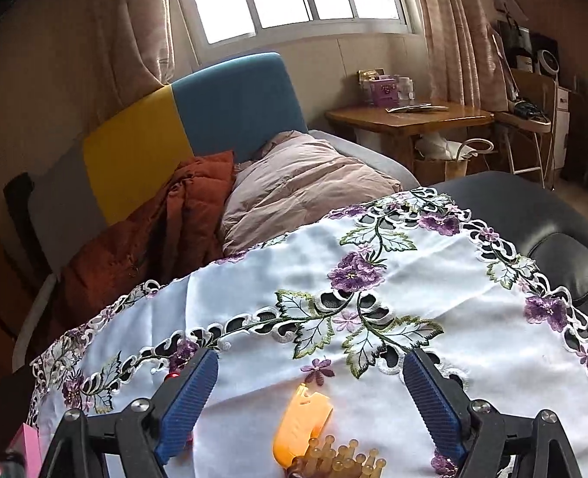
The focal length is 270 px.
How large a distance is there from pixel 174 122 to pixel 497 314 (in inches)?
35.99

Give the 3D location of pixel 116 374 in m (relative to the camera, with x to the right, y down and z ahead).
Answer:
(-0.235, 0.163, 0.255)

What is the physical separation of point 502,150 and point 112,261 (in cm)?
187.1

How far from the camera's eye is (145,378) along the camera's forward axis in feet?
0.798

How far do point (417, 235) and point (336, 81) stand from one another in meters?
1.059

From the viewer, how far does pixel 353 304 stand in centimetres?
26.4

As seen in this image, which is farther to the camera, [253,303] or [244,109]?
[244,109]

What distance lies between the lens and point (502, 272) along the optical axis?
0.235m

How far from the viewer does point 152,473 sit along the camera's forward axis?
0.038 meters

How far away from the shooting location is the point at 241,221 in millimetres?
529

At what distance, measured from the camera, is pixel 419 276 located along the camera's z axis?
0.268m

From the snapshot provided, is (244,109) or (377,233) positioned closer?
(377,233)

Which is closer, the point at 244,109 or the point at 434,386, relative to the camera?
the point at 434,386

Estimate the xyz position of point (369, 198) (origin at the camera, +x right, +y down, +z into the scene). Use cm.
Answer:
(13.4, -7.5, 46.6)

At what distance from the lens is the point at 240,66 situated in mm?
743

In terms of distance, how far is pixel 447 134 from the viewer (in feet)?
2.796

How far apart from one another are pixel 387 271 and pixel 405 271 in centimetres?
2.0

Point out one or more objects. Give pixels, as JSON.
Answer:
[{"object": "dark round table", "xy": [572, 217]}]
